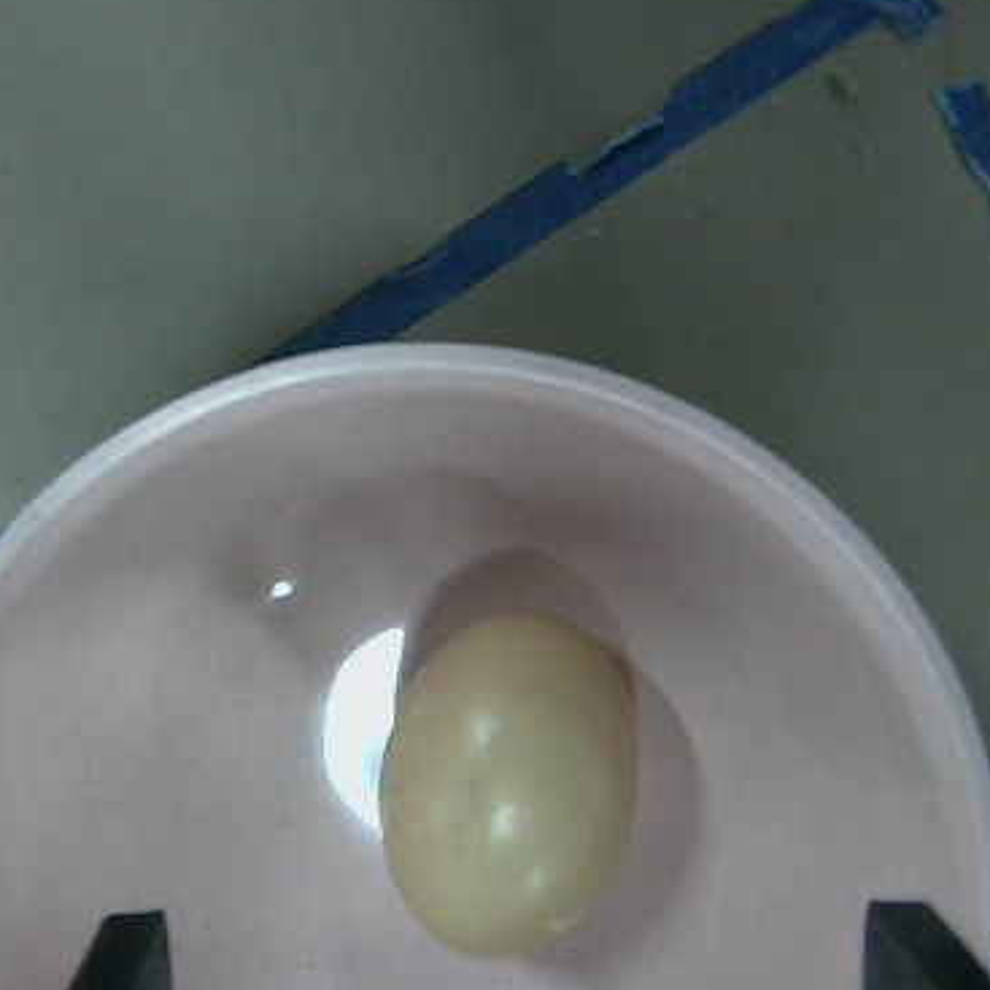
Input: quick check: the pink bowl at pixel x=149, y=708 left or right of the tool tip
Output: Left.
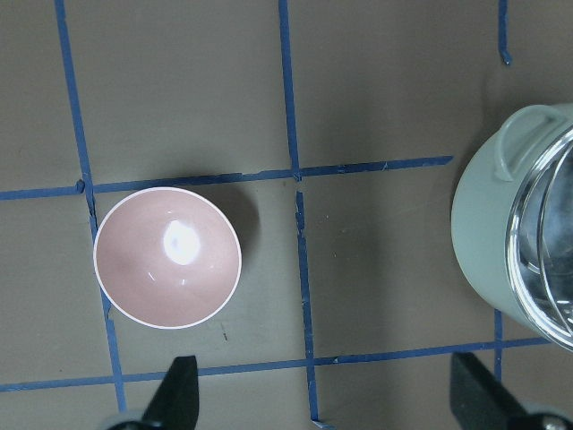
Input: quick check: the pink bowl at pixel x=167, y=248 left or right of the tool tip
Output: Left.
